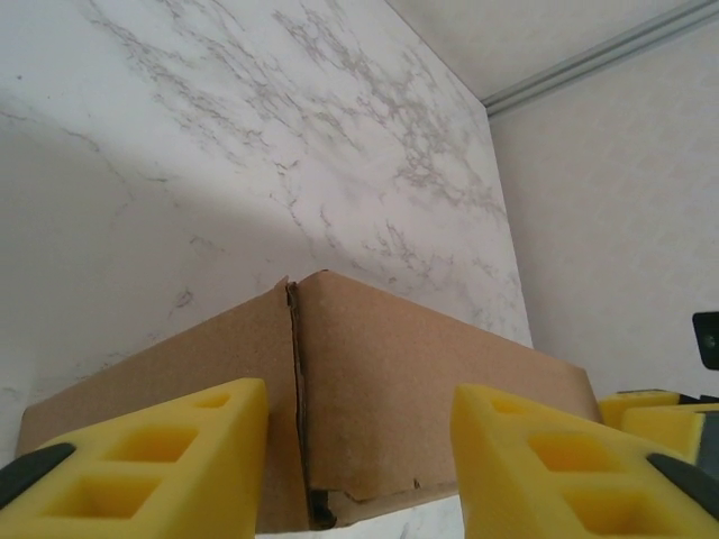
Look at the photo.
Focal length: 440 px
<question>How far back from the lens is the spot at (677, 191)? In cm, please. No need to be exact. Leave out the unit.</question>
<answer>70</answer>
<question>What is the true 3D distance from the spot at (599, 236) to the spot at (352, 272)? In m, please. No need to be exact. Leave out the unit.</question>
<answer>0.57</answer>
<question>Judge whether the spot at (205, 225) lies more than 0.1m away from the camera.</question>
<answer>Yes.</answer>
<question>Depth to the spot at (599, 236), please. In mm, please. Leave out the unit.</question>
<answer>758</answer>
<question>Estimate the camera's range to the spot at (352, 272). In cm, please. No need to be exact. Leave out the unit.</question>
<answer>38</answer>
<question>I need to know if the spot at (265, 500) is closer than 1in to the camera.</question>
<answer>No.</answer>
